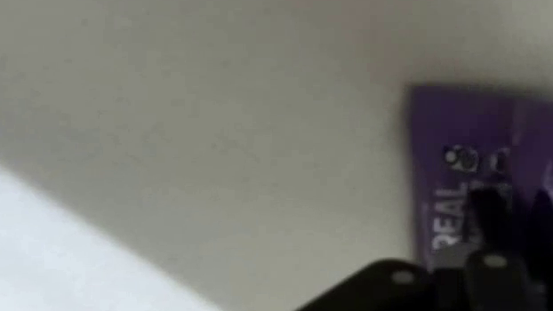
depth of the purple sachet @ x=468, y=119 = 16.1 centimeters
the surface at x=252, y=170 distance to camera = 17.9 centimeters
the surface at x=241, y=124 distance from viewpoint = 17.5 centimeters
real distance the purple sachet @ x=468, y=119 to the surface at x=252, y=170 = 5.9 centimeters
the surface at x=152, y=123 observed depth = 17.7 centimeters
distance from camera to the surface at x=345, y=39 = 16.2 centimeters
